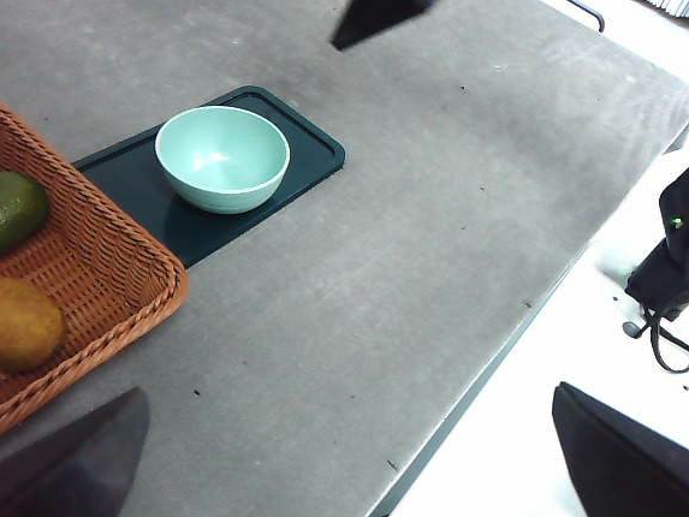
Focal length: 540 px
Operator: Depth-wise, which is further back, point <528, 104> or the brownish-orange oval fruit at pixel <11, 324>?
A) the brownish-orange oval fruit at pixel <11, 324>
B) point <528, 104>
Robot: B) point <528, 104>
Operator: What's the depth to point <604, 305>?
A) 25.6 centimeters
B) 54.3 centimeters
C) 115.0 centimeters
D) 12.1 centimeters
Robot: B) 54.3 centimeters
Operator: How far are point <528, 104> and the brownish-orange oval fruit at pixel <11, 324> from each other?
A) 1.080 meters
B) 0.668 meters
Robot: B) 0.668 meters
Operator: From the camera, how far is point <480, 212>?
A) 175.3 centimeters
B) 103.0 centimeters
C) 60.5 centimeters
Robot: C) 60.5 centimeters
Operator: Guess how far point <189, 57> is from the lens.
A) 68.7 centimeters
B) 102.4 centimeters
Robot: A) 68.7 centimeters
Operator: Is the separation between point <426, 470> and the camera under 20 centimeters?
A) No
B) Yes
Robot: A) No
